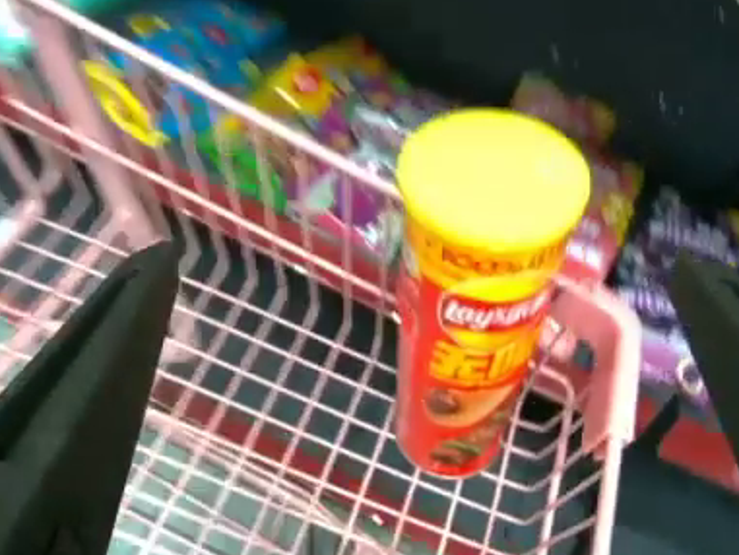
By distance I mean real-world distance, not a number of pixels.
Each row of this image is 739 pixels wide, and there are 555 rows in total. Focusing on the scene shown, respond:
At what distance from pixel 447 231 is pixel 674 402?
0.41 m

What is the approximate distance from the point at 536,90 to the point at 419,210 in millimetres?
534

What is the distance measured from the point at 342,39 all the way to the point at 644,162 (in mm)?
371

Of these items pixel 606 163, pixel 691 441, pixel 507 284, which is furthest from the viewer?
pixel 606 163

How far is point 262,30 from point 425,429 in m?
0.54

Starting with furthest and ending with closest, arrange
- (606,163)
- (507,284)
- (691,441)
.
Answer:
(606,163), (691,441), (507,284)

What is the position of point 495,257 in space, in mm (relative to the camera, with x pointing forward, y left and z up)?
(214, -43, 7)

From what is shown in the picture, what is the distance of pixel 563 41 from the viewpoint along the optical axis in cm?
64.2

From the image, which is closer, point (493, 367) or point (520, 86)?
point (493, 367)

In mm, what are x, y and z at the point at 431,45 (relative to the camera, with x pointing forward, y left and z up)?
(702, -68, 256)

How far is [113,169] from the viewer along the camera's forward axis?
448 millimetres

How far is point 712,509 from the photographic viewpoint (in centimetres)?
92.1

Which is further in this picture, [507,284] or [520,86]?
[520,86]

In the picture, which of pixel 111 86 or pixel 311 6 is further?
pixel 311 6

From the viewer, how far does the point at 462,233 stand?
212 millimetres

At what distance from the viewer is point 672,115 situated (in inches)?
25.64

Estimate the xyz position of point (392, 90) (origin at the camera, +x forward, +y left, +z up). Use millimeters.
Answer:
(699, -25, 206)

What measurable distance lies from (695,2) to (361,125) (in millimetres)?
323

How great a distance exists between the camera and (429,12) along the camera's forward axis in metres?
0.68

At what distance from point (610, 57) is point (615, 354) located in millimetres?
440

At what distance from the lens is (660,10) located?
0.58 meters

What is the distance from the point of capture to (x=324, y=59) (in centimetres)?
69.4

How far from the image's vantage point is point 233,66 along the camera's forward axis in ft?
2.15
